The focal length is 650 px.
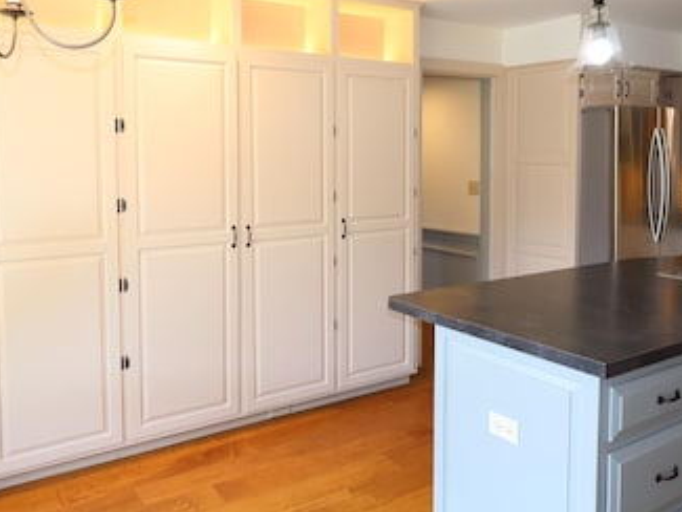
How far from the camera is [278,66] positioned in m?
3.34

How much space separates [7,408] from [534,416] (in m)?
2.19

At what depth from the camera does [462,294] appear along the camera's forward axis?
244cm

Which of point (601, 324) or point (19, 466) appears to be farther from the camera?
point (19, 466)

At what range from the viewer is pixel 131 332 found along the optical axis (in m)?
3.10

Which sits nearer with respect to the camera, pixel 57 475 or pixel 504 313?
pixel 504 313

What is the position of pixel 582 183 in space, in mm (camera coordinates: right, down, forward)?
(1632, -502, 4404)

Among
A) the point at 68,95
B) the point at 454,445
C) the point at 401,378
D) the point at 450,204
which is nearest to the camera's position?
the point at 454,445

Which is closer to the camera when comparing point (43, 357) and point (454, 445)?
point (454, 445)

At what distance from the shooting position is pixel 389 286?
3980 millimetres

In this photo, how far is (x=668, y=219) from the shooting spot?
4.73m

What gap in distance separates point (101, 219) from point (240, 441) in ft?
4.42

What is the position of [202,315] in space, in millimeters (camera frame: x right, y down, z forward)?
(-701, 292, 3300)

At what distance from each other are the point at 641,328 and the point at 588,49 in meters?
1.02

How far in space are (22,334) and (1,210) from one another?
0.55 m

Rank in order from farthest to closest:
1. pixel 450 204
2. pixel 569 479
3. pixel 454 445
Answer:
1. pixel 450 204
2. pixel 454 445
3. pixel 569 479

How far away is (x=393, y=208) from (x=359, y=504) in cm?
173

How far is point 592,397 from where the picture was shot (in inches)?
71.7

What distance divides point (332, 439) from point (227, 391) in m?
0.59

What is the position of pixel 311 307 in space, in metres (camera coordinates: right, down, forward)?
(-0.17, 0.28, 3.68)

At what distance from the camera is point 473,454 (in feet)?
7.28

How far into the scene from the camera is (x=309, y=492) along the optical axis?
293 centimetres

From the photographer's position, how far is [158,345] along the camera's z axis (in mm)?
3191
